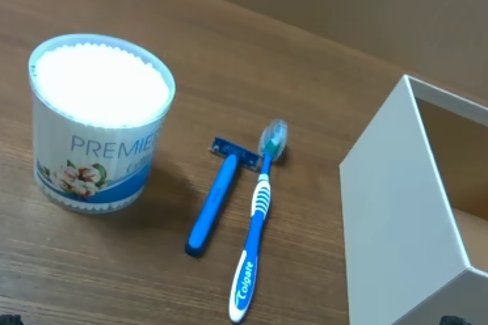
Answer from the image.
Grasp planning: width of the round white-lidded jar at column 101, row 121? 7 cm
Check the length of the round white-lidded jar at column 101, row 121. 11 cm
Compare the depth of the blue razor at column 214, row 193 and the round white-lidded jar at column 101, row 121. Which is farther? the blue razor
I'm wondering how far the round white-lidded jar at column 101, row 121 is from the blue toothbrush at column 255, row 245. 13 cm
